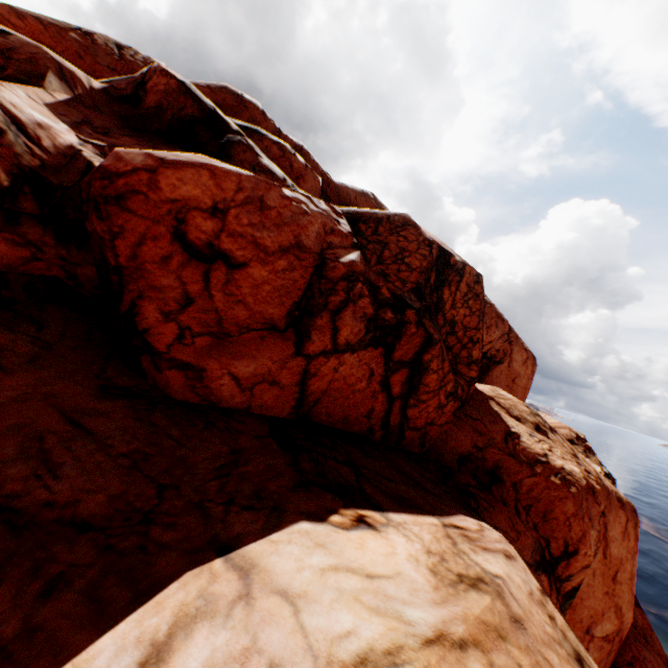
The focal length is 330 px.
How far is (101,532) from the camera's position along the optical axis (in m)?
4.11

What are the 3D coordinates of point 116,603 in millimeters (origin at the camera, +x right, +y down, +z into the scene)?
(-2116, 2624, 3248)

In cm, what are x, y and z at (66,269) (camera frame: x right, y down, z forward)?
(-639, -153, 797)

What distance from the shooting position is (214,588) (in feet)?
11.4

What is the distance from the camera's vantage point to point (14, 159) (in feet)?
26.7

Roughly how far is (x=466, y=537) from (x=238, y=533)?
345 centimetres

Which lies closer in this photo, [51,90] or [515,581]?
[515,581]

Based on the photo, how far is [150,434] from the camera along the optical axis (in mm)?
5988

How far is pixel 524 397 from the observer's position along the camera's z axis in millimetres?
31859

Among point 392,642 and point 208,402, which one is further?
point 208,402

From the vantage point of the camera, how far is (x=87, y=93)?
1344 centimetres

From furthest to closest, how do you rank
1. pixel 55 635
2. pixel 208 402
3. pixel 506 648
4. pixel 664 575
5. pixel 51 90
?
pixel 664 575 → pixel 51 90 → pixel 208 402 → pixel 506 648 → pixel 55 635

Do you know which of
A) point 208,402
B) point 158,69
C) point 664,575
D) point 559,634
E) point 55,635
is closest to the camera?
point 55,635

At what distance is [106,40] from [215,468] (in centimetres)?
2799

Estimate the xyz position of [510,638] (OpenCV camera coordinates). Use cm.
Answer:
(195, 335, 368)

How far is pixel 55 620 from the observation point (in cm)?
308

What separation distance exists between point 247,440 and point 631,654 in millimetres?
25921

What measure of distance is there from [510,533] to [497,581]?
8.34 meters

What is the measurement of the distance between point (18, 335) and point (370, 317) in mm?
7905

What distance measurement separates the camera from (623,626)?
17109 mm

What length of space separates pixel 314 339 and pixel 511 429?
10.3 meters

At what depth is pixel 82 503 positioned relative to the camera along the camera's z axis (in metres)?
4.34

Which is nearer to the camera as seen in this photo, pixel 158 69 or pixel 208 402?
pixel 208 402
